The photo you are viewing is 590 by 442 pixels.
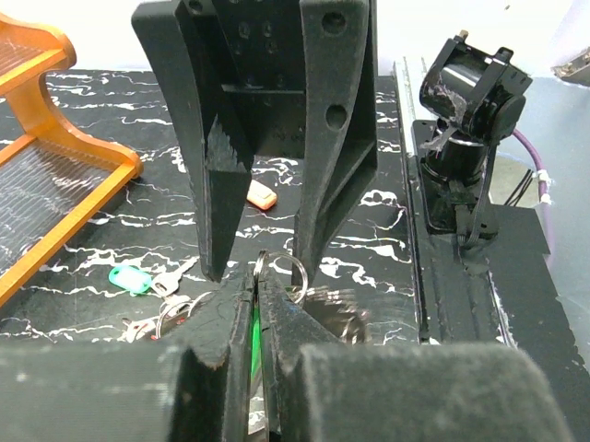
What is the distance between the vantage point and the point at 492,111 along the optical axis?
0.375 m

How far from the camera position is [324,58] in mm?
141

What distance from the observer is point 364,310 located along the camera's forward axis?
0.362 meters

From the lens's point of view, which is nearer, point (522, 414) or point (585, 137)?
point (522, 414)

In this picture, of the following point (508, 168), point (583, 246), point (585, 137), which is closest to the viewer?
point (583, 246)

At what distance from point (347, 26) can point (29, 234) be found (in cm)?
42.4

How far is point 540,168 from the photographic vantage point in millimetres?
488

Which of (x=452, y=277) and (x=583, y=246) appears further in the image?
(x=583, y=246)

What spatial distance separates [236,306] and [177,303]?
0.914ft

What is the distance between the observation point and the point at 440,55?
1.299ft

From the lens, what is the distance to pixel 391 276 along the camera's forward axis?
38.7cm

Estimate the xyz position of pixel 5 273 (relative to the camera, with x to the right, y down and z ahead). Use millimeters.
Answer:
(-294, 53, 378)

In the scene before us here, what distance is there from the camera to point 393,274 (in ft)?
1.278

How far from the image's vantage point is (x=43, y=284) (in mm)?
370

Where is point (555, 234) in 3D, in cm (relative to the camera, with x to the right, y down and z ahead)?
(26.5, 1.4, 42.8)

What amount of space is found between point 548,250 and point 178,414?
458mm

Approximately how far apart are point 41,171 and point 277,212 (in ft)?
1.012

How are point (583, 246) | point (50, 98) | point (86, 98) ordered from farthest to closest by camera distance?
point (86, 98), point (50, 98), point (583, 246)

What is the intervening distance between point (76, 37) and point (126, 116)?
25.0 cm

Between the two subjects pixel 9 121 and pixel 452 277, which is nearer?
pixel 452 277

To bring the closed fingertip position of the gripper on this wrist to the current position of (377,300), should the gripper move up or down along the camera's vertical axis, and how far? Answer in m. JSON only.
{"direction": "down", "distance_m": 0.053}

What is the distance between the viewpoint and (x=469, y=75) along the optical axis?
1.238 feet

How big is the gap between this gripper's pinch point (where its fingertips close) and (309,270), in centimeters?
3.0

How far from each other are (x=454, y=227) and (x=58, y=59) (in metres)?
0.429

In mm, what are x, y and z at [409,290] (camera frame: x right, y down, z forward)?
(105, 65, 378)

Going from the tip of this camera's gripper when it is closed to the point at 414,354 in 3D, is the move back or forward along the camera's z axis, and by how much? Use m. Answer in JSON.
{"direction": "back", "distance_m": 0.115}

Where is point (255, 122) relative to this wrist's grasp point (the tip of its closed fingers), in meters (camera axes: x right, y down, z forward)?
(-0.005, -0.068, 0.051)
